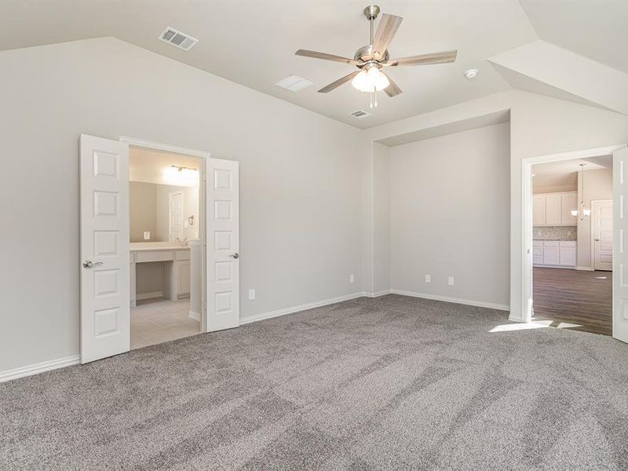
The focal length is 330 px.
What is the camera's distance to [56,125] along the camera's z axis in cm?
295

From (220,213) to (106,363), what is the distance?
1950 mm

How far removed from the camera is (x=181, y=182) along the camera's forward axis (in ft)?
21.8

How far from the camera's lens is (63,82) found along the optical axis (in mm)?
2993

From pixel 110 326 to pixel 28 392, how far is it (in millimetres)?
780

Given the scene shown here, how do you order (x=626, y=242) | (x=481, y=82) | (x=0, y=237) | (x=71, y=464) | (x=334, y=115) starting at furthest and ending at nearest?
(x=334, y=115) > (x=481, y=82) > (x=626, y=242) > (x=0, y=237) > (x=71, y=464)

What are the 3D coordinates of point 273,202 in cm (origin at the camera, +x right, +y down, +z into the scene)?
(-59, -49, 474)

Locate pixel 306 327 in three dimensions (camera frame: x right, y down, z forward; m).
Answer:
(-0.10, 1.18, 4.18)

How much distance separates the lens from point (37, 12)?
8.00 ft

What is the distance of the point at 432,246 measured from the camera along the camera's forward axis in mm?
5986

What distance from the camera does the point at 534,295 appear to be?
626cm

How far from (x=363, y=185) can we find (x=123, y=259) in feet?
14.0

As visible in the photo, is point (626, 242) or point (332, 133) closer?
point (626, 242)

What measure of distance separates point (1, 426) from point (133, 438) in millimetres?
931

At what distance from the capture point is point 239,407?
2.25 m

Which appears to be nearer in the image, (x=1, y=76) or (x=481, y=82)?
(x=1, y=76)

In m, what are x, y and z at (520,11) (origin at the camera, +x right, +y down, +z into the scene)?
(1.82, -1.97, 2.90)

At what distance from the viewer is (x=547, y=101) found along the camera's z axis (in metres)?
4.23

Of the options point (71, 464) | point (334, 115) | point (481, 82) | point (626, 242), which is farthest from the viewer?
point (334, 115)

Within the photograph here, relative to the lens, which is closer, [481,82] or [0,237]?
[0,237]

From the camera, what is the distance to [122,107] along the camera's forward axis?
334 centimetres

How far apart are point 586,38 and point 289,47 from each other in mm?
2827

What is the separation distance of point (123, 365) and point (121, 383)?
398 mm
